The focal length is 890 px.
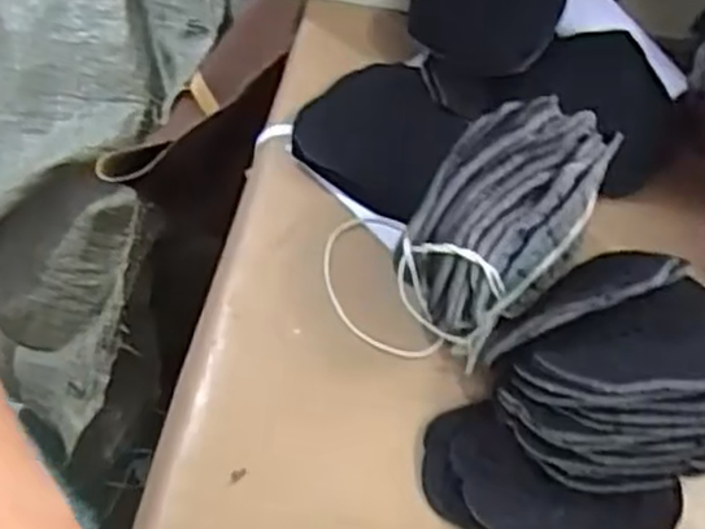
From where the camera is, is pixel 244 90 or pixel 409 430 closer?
pixel 409 430

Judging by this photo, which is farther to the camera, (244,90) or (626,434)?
(244,90)

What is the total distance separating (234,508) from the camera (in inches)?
16.33

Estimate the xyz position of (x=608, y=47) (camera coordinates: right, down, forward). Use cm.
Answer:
(16.0, -13.6, 56.2)

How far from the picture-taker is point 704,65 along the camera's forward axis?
21.59 inches

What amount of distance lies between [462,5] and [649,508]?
0.326m

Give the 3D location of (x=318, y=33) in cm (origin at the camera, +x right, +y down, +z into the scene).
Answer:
(-2.3, -15.5, 59.7)

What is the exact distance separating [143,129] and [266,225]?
42.3 centimetres

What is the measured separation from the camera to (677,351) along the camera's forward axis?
40.6cm

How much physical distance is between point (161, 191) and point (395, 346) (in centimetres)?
41.8

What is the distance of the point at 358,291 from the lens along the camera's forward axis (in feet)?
1.609

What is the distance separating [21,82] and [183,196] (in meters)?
0.218

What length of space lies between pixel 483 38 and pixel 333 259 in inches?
6.96

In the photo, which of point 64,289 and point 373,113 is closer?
point 373,113

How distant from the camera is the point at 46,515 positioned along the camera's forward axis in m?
0.318

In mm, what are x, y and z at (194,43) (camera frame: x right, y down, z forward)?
(-171, -238, 954)

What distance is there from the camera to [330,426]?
0.451 metres

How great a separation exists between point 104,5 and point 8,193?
0.215 m

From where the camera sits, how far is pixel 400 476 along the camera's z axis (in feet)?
1.425

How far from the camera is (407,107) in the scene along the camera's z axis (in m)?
0.553

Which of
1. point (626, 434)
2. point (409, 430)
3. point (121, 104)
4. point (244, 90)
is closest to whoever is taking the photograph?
point (626, 434)

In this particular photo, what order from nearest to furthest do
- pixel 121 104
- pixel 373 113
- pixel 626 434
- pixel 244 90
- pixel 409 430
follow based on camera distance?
1. pixel 626 434
2. pixel 409 430
3. pixel 373 113
4. pixel 244 90
5. pixel 121 104

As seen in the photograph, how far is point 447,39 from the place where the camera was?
1.859ft
